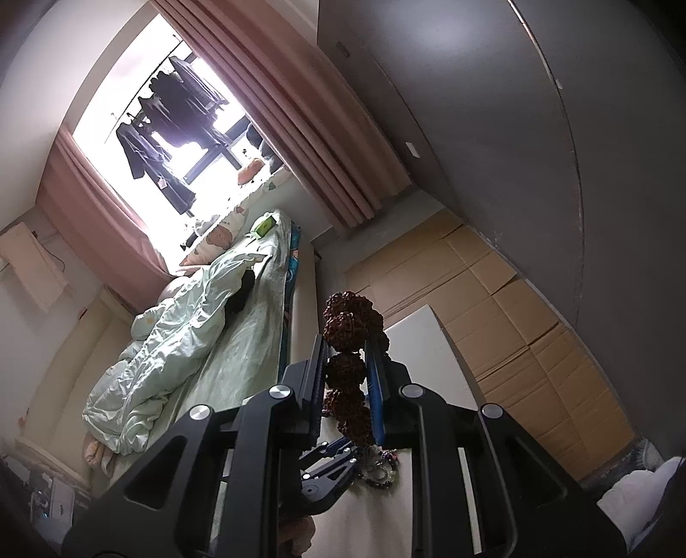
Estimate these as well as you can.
- Is the camera closer to the spot at column 200, row 227 than to the spot at column 406, row 210? (yes/no)
- no
- Is the spot at column 292, row 360 nearer than 600mm to the camera or not? (yes/no)
- no
- Need to know if the spot at column 428, row 300 is further from the camera than the spot at column 561, row 282. (yes/no)
- yes
- From this vantage point, how far off is the spot at column 512, row 375 (millimeters)?
- 597mm
- For this image, determine the depth of the spot at column 198, row 425. (in millimeters)
- 57mm
